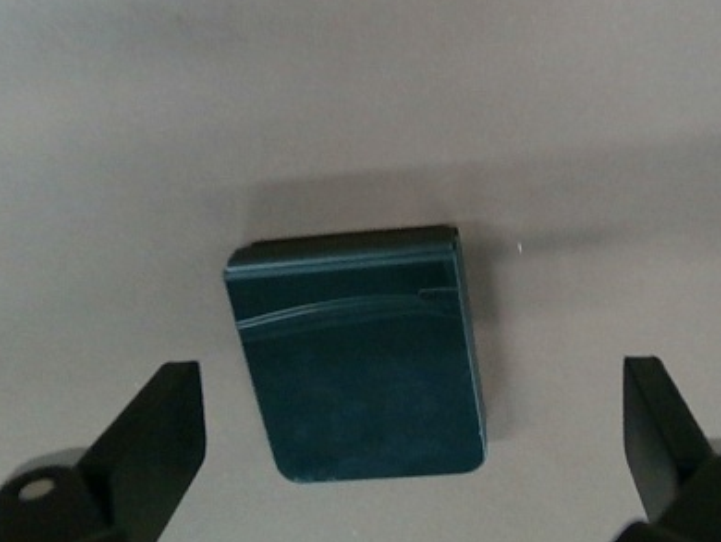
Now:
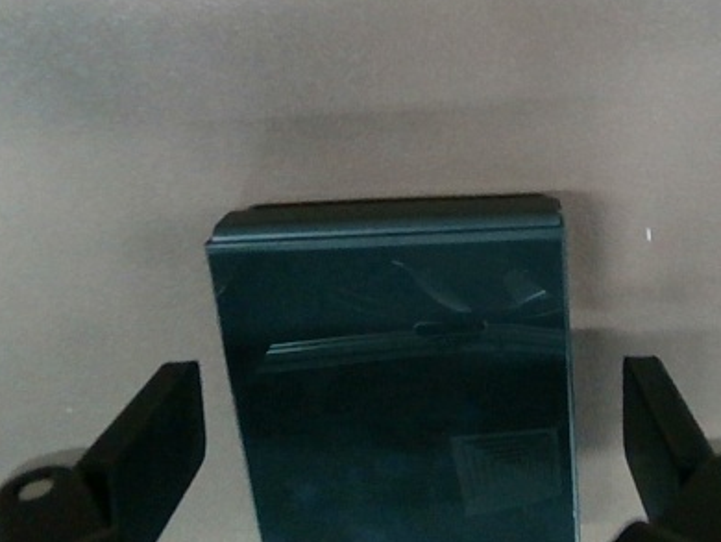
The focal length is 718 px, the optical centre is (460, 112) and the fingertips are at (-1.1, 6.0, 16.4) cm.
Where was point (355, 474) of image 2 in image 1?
[335, 417]
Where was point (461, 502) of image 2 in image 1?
[407, 437]
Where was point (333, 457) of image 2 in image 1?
[320, 407]
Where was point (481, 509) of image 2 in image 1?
[420, 437]
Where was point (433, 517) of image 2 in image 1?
[390, 443]
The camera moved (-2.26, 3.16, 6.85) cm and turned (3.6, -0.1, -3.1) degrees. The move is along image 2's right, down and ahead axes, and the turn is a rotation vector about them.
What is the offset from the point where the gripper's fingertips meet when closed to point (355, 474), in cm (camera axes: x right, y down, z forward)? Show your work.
Same point in image 1: (335, 417)
Lens distortion: small
Without the rotation = (335, 417) rotated by (-3.6, 0.1, 3.1) degrees = (315, 464)
Parallax in x = 315 - 355 = -40 px
Pixels from centre = 315 - 460 = -145 px
Depth = (focal length · move right - pixels from centre · move ahead) / parallax = (718 · (-2.26) - (-145) · 6.85) / (-40) = (-1622.68 - (-993.25)) / (-40) = -629.43 / (-40) = 15.7 cm
Right of the camera = (x - centre x) · depth / focal length = (355 - 460) · 15.7 / 718 = -2.3 cm
Down from the camera = (y - centre y) · depth / focal length = (474 - 112) · 15.7 / 718 = 7.9 cm
Offset = (right, down, depth) - fingertips = (-2.3, 7.9, 15.7) - (-1.1, 6.0, 16.4) = (-1.2, 1.9, -0.7) cm
Between the fingers? no
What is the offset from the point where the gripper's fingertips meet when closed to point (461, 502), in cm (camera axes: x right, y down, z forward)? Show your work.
Same point in image 1: (407, 437)
Lens distortion: small
Without the rotation = (407, 437) rotated by (-3.6, 0.1, 3.1) degrees = (387, 489)
Parallax in x = 387 - 461 = -74 px
Pixels from centre = 387 - 460 = -73 px
Depth = (focal length · move right - pixels from centre · move ahead) / parallax = (718 · (-2.26) - (-73) · 6.85) / (-74) = (-1622.68 - (-500.05)) / (-74) = -1122.63 / (-74) = 15.2 cm
Right of the camera = (x - centre x) · depth / focal length = (461 - 460) · 15.2 / 718 = 0.0 cm
Down from the camera = (y - centre y) · depth / focal length = (502 - 112) · 15.2 / 718 = 8.3 cm
Offset = (right, down, depth) - fingertips = (0.0, 8.3, 15.2) - (-1.1, 6.0, 16.4) = (1.1, 2.3, -1.2) cm
Between the fingers? no
